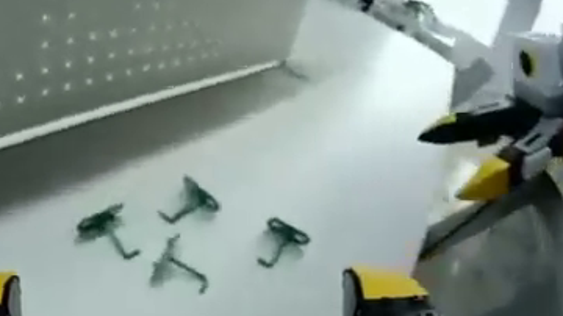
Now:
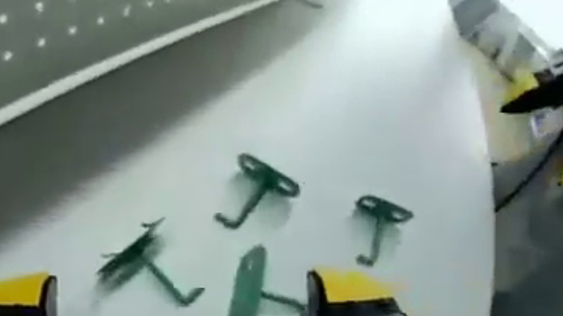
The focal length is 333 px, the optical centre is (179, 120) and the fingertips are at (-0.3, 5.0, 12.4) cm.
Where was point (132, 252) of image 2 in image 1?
[100, 220]
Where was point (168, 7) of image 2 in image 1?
[161, 71]
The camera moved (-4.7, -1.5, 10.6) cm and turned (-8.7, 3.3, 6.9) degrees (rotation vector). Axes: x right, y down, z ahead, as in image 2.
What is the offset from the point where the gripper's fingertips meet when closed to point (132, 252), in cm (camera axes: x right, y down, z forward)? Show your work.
Match in image 1: (100, 220)
Lens distortion: small
Corrected for the turn = (100, 220) rotated by (8.7, -3.3, -6.9) degrees = (92, 178)
Shift in y = 178 - 252 = -74 px
Pixels from centre = 178 - 120 = 58 px
Depth = (focal length * move down - pixels from centre * move ahead) / shift = (333 * (-1.5) - 58 * 10.6) / (-74) = (-499.5 - 614.8) / (-74) = -1114.3 / (-74) = 15.1 cm
Right of the camera: about -2.3 cm
Down from the camera: about 6.4 cm
From the fingertips = (right, down, depth) - fingertips = (-2.3, 6.4, 15.1) - (-0.3, 5.0, 12.4) = (-2.0, 1.4, 2.7) cm
Would the fingertips close on that exact spot? no
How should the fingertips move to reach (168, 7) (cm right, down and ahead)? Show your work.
Match in image 1: (161, 71)
Lens distortion: small
Corrected for the turn = (161, 71) rotated by (8.7, -3.3, -6.9) degrees = (132, 21)
Shift in x = 132 - 168 = -36 px
Pixels from centre = 132 - 179 = -47 px
Depth = (focal length * move right - pixels from centre * move ahead) / shift = (333 * (-4.7) - (-47) * 10.6) / (-36) = (-1565.1 - (-498.2)) / (-36) = -1066.9 / (-36) = 29.6 cm
Right of the camera: about -1.0 cm
Down from the camera: about -10.5 cm
From the fingertips = (right, down, depth) - fingertips = (-1.0, -10.5, 29.6) - (-0.3, 5.0, 12.4) = (-0.7, -15.5, 17.2) cm
Would the fingertips close on that exact spot? no
